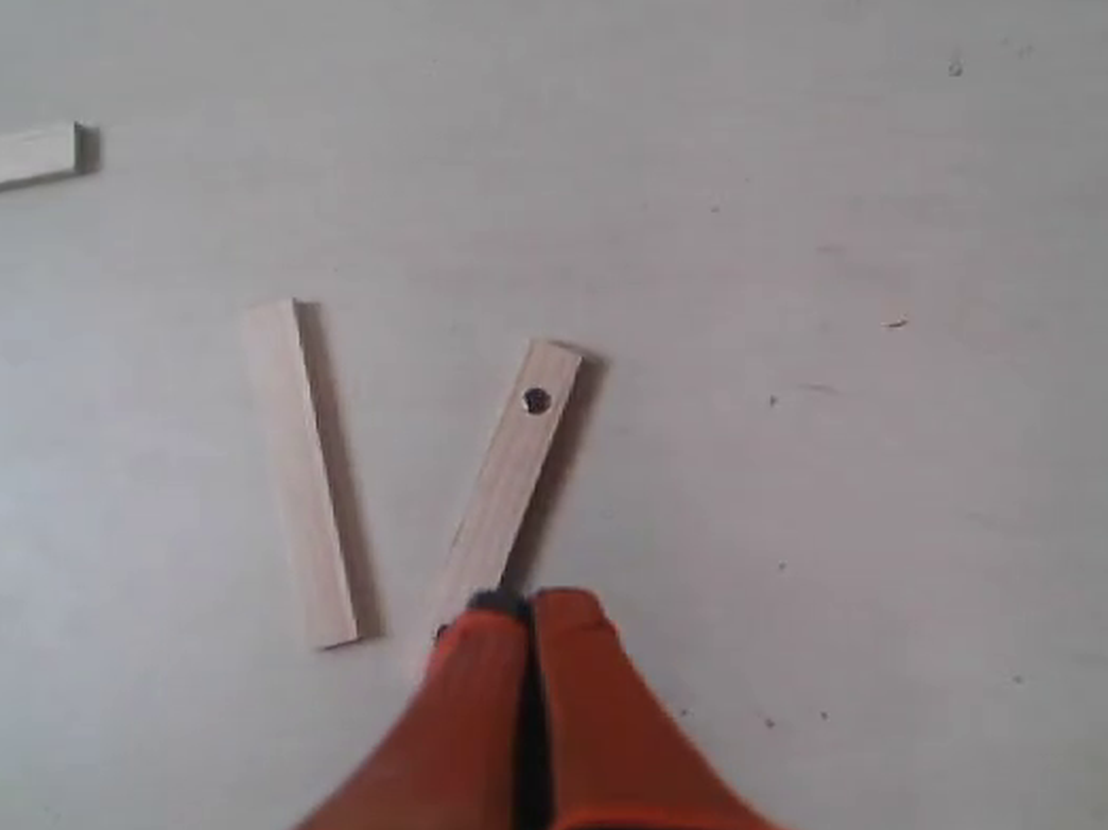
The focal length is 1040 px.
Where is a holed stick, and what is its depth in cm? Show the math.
Position in the image: (510, 480)
Edges: (477, 477), (531, 498)
Size in pixels = sqrt((531 - 477)**2 + (498 - 477)**2) = 58 px
True size ~ 1.8 cm
Distance from the camera = focal length * true size / size in pixels = 1040 * 1.8 / 58 = 32.3 cm
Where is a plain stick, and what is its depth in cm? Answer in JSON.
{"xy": [302, 468], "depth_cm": 33.0}
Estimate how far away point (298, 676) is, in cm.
31.9
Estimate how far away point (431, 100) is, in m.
0.347
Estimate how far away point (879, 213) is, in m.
0.307
